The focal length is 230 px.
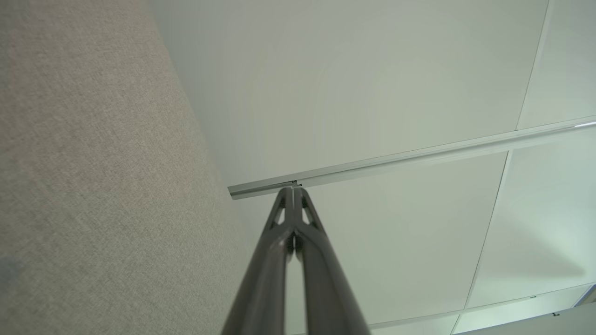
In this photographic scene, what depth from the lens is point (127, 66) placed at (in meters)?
0.239

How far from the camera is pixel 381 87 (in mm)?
683

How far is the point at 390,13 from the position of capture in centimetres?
58.7

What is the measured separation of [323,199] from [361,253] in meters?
0.353

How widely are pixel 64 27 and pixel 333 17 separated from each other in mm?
583

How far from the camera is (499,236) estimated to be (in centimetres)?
103.4

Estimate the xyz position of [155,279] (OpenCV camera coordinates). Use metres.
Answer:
(-0.137, 0.098, 0.214)

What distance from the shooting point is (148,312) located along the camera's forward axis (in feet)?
0.649

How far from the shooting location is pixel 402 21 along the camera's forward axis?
23.51 inches

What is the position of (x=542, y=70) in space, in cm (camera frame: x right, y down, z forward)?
(75.3, -33.3, 66.3)

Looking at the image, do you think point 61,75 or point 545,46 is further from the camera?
point 545,46

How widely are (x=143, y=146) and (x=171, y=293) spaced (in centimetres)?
15.6

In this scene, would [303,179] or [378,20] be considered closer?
[378,20]

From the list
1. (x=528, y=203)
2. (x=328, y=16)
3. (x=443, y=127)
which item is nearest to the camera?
(x=328, y=16)

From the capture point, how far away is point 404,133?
0.763 m

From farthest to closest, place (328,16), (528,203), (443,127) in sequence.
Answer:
(528,203), (443,127), (328,16)

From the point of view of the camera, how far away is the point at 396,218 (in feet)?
3.106

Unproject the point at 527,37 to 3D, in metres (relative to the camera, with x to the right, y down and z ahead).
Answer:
(0.660, -0.405, 0.617)

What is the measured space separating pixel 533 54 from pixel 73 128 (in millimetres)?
1050

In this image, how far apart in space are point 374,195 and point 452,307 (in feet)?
3.301

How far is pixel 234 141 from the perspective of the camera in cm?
73.8

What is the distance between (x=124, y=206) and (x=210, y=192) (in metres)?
0.183

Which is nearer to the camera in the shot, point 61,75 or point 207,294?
point 61,75
